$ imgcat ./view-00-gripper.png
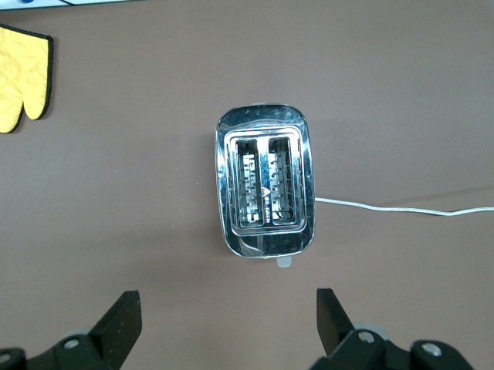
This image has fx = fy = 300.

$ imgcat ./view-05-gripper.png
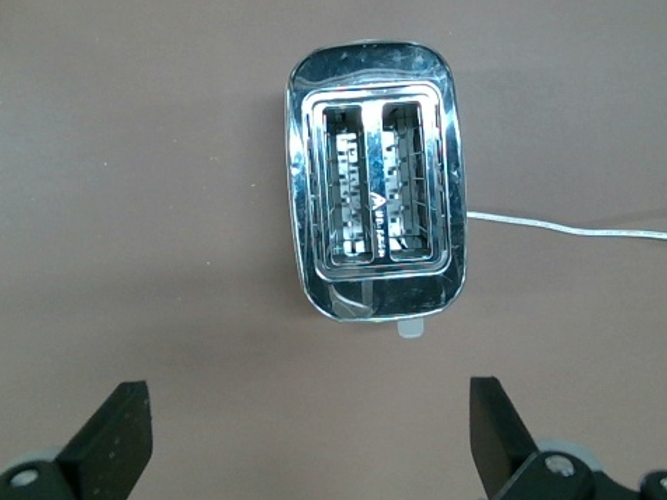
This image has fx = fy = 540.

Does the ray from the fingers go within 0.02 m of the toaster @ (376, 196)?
nope
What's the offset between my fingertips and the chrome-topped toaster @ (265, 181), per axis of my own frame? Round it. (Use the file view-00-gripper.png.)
0.04 m right, 0.03 m up and 0.32 m forward
